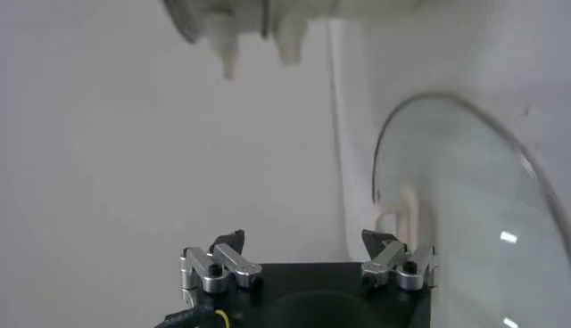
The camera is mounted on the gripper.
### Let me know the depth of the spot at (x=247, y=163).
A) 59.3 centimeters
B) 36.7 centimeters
A) 59.3 centimeters

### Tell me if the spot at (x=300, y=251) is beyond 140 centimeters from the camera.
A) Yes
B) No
B) No

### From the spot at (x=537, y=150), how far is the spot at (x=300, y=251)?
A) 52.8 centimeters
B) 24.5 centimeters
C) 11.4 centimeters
A) 52.8 centimeters

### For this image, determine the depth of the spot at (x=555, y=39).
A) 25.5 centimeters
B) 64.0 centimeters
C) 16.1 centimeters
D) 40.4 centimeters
C) 16.1 centimeters

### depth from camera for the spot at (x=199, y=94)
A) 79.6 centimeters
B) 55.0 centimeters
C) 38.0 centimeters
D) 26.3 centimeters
B) 55.0 centimeters

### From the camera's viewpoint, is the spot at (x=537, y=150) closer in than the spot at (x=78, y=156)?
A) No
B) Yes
B) Yes

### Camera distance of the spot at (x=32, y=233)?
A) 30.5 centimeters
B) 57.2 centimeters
B) 57.2 centimeters

